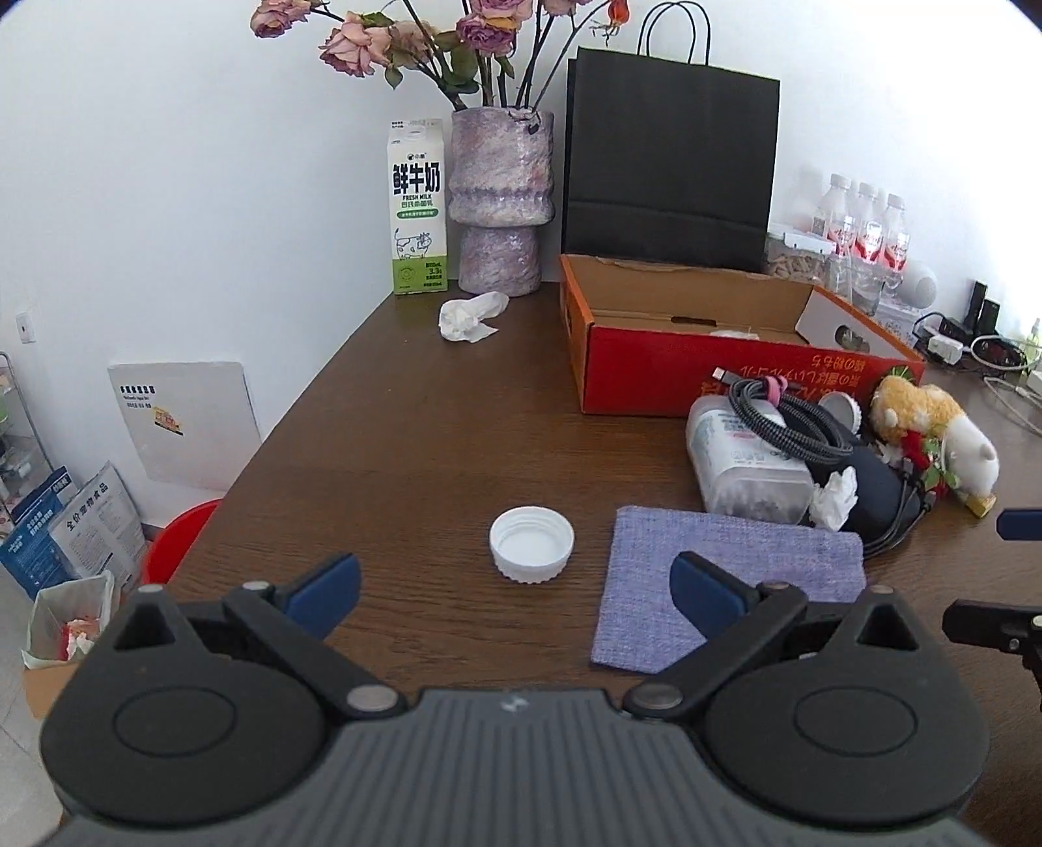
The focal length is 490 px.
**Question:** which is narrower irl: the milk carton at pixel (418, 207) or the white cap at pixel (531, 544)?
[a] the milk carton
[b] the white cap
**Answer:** [b] the white cap

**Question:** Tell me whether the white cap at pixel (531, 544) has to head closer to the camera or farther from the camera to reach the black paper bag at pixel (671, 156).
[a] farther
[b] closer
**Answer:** [a] farther

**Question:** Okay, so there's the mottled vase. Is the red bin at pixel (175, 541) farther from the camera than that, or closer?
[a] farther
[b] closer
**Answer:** [a] farther

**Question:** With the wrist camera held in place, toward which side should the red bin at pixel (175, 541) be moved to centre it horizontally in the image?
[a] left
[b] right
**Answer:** [b] right

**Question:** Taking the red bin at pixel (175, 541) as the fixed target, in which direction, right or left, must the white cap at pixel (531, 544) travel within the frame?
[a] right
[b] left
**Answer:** [b] left

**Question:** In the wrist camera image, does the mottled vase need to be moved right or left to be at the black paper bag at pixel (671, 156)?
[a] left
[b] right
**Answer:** [b] right

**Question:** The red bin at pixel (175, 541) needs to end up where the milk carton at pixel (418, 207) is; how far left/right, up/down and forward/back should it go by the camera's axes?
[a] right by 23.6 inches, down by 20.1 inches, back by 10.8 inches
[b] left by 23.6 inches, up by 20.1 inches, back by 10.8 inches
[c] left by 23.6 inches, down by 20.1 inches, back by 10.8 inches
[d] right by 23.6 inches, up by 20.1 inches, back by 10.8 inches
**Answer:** [d] right by 23.6 inches, up by 20.1 inches, back by 10.8 inches

